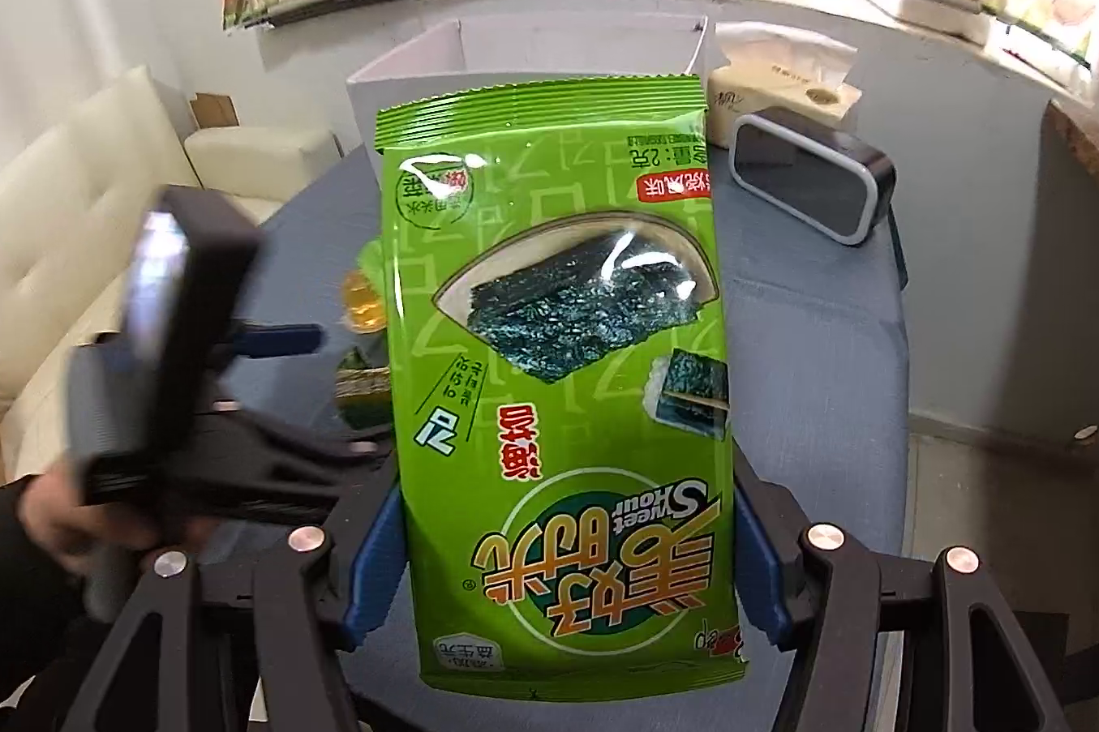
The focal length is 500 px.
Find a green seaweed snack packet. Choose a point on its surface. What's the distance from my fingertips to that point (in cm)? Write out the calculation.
Where the fingertips would meet: pixel (566, 448), depth ≈ 12.9 cm
Green seaweed snack packet: pixel (560, 391), depth ≈ 9.6 cm
Ahead = object depth − fingertip depth = 9.6 − 12.9 = -3.3 cm
Right of the fingertips ≈ -0.2 cm
Down from the fingertips ≈ -2.1 cm
Total distance = √(ahead² + right² + down²) = √((-3.3)² + (-0.2)² + (-2.1)²) = 3.9 cm
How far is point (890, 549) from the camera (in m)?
0.189
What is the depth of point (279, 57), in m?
0.839
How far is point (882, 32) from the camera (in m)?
0.433
